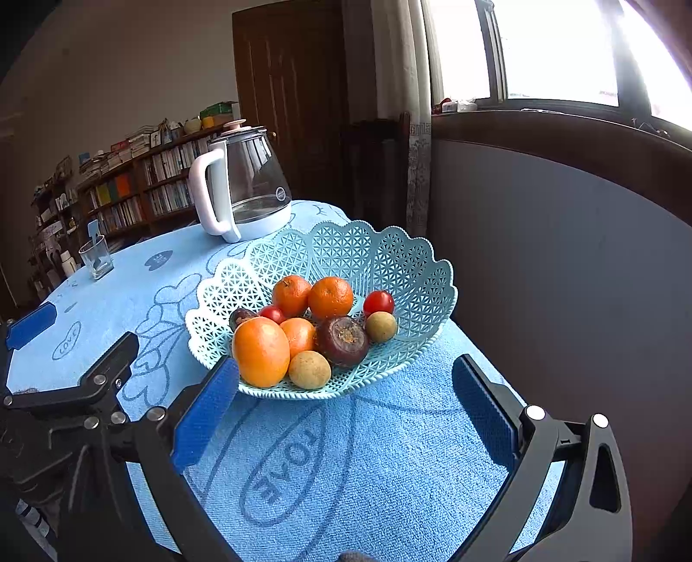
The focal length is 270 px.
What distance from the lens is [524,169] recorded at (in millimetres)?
507

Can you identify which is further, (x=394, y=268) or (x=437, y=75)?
(x=437, y=75)

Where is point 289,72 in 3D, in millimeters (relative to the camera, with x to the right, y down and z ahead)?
(-382, -1503, 1428)

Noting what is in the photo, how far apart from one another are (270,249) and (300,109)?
1.803 metres

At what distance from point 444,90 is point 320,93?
0.974 metres

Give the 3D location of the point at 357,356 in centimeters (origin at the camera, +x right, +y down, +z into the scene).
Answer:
(1.0, 5.2, 18.2)

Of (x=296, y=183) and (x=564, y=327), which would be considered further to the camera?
(x=296, y=183)

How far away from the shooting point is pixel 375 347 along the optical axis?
0.207 m

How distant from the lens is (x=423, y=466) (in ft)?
0.385

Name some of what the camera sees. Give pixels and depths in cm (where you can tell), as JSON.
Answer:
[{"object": "pale curtain", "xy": [405, 100], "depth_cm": 88.6}, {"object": "bright window", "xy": [562, 51]}]

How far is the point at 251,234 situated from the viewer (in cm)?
42.1

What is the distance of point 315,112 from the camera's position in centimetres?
161.8

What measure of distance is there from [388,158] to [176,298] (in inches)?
42.33

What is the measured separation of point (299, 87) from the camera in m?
1.501

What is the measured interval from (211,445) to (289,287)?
0.148 m

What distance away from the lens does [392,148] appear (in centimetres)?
106.8

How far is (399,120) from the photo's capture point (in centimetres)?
95.0
